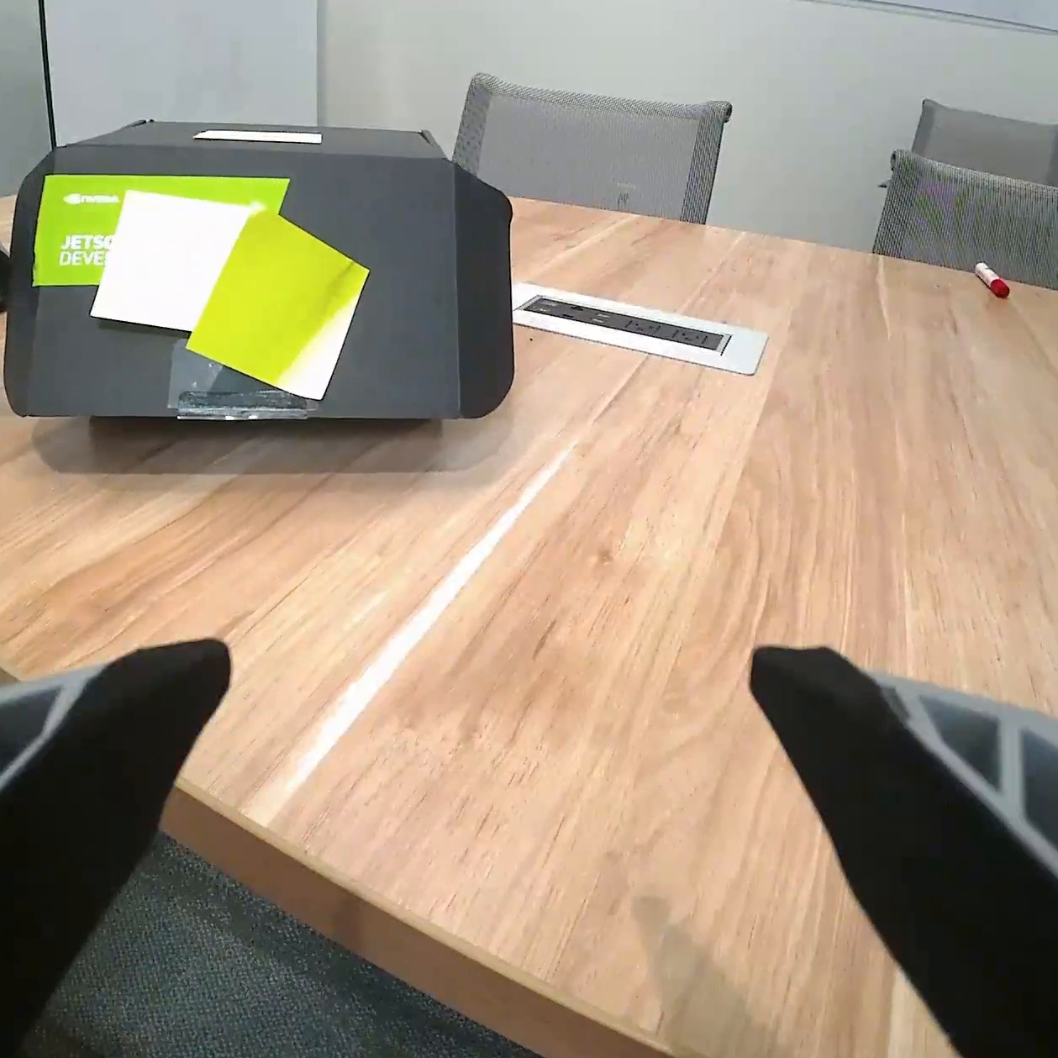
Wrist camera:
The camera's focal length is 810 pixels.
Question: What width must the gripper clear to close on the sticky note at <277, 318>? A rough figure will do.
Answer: 7 centimeters.

